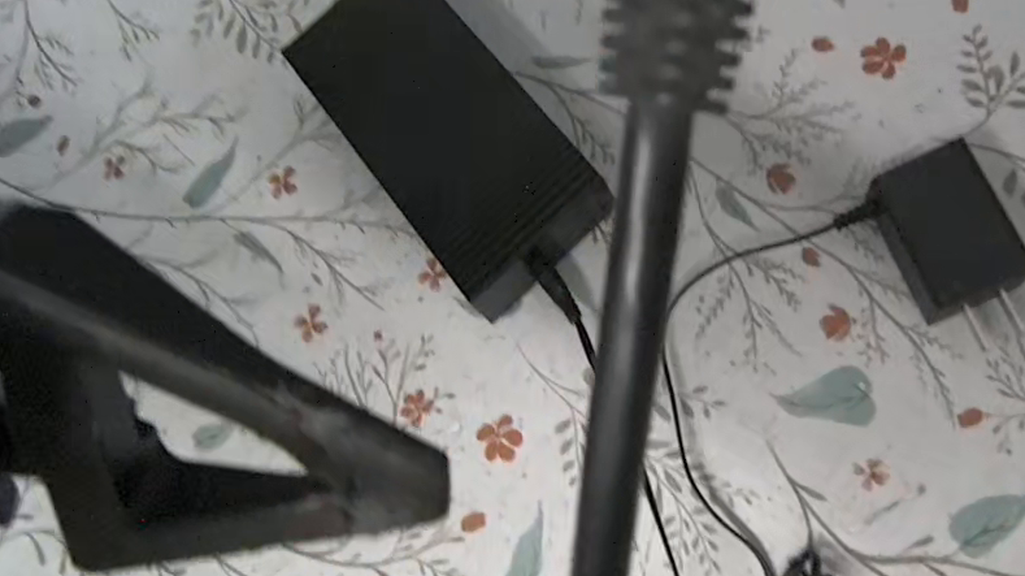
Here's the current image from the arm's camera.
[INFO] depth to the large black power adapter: 13 inches
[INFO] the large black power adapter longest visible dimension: 6 inches
